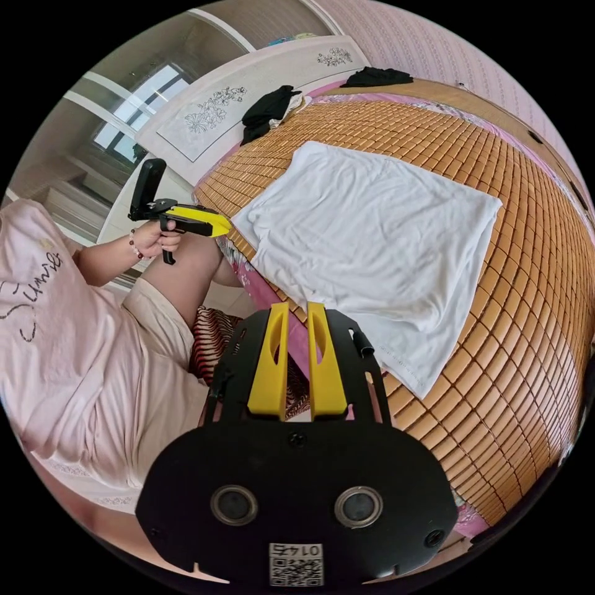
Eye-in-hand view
i need the depth for point [323, 277]
Roughly 261 mm.

i need the depth for point [327, 253]
Roughly 271 mm.

i need the depth for point [401, 332]
Roughly 190 mm.

i need the depth for point [158, 300]
Roughly 348 mm.

i need the depth for point [290, 153]
Roughly 453 mm.

i need the depth for point [160, 360]
Roughly 268 mm.

Depth estimate for point [258, 427], please.
Roughly 46 mm.

